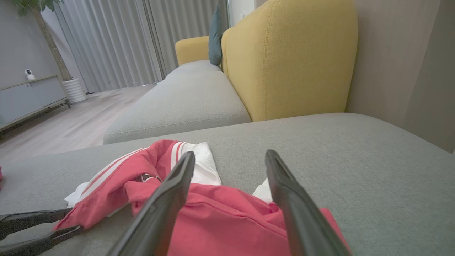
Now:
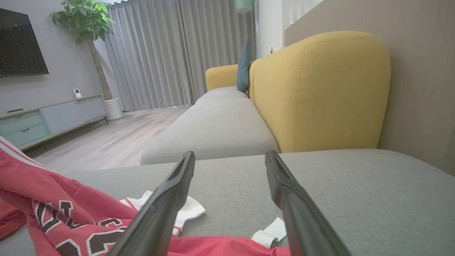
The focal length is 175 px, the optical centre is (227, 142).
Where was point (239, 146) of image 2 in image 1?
[209, 119]
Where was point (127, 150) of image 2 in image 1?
[93, 134]
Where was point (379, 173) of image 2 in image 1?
[344, 133]
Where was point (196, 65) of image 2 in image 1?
[164, 38]
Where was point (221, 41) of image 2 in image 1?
[191, 10]
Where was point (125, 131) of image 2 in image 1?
[91, 114]
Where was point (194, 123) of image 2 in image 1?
[161, 98]
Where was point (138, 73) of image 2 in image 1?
[99, 48]
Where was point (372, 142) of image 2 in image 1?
[340, 107]
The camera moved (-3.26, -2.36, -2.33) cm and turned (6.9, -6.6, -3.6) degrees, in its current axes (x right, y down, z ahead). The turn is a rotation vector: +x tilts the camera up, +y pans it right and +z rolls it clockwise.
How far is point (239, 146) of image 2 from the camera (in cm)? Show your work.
In image 1: (209, 119)
Lens distortion: small
Without the rotation = (209, 119) rotated by (-6.9, 6.6, 3.6) degrees = (230, 140)
Disparity in x = 230 - 239 = -9 px, too small to triangulate
Depth by eye ≈ 65.1 cm
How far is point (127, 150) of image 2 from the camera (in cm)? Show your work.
In image 1: (93, 134)
Lens distortion: small
Without the rotation = (93, 134) rotated by (-6.9, 6.6, 3.6) degrees = (123, 148)
Disparity in x = 123 - 127 = -4 px, too small to triangulate
Depth by eye ≈ 168.1 cm
